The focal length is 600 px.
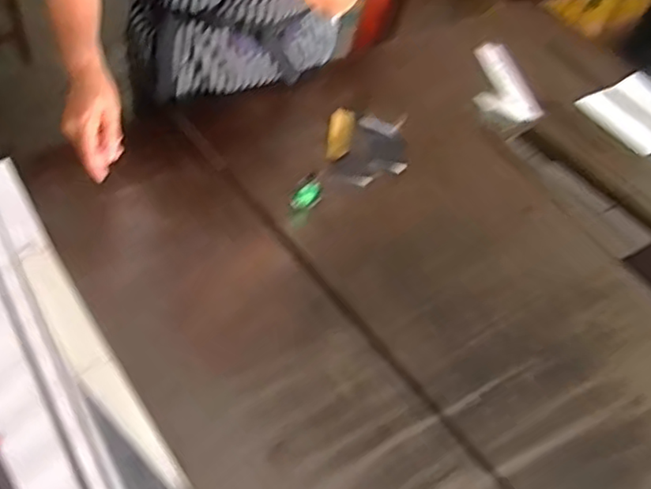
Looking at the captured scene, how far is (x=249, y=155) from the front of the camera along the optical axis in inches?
39.38

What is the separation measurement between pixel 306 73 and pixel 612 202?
57.7 cm

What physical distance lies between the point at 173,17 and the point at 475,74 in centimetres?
60.5

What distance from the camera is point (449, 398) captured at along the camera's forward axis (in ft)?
2.71

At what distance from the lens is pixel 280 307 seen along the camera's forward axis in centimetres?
84.3

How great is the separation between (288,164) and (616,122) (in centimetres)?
64.3

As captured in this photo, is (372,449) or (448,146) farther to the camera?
(448,146)

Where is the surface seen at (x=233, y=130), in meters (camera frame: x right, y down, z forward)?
(-0.159, -0.195, 1.026)

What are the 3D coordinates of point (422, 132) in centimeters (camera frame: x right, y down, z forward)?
(16.0, -19.3, 110.4)

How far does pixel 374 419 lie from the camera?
2.524ft

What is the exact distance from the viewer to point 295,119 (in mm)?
1083

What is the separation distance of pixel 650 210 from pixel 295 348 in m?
0.69

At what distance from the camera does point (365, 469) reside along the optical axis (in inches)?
28.88

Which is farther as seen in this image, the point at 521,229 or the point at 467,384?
the point at 521,229

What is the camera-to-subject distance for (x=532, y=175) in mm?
1116

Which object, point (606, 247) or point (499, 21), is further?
point (499, 21)

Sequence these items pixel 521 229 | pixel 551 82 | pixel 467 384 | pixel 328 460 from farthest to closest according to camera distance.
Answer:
pixel 551 82
pixel 521 229
pixel 467 384
pixel 328 460

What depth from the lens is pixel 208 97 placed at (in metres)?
1.11

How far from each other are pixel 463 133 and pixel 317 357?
531 millimetres

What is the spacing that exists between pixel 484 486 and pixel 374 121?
603 millimetres

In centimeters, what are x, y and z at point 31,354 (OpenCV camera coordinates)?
(-37.0, 13.8, 70.9)

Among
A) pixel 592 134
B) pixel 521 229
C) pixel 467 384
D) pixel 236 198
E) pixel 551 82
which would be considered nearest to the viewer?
pixel 467 384

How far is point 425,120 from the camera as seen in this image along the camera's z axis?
1.11m
